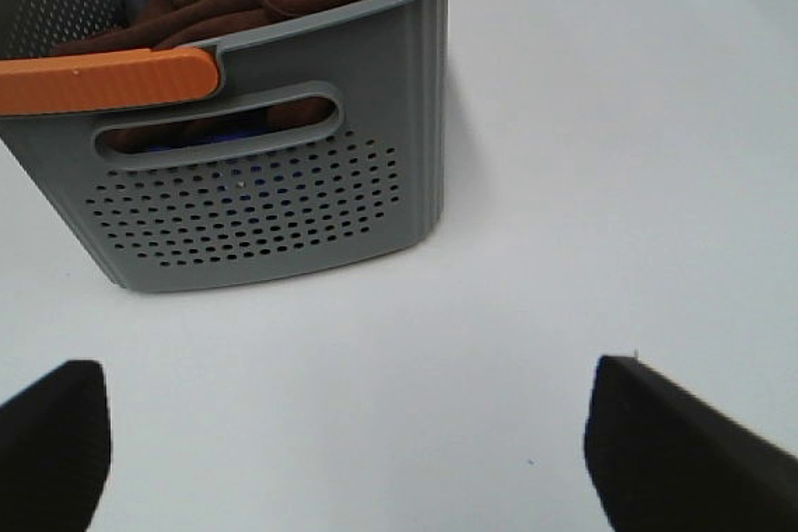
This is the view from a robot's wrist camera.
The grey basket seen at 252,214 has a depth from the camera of 387mm.
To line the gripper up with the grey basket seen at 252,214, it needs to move 49mm left.
